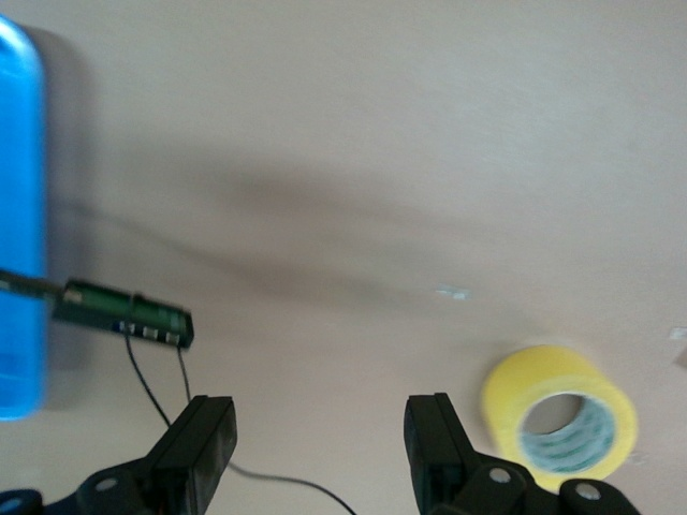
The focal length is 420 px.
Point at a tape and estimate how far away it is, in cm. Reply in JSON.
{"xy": [593, 445], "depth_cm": 36.4}
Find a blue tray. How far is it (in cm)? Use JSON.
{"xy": [23, 126], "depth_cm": 29.8}
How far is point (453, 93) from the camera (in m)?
0.310
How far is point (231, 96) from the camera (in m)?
0.316
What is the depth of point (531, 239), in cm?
33.9
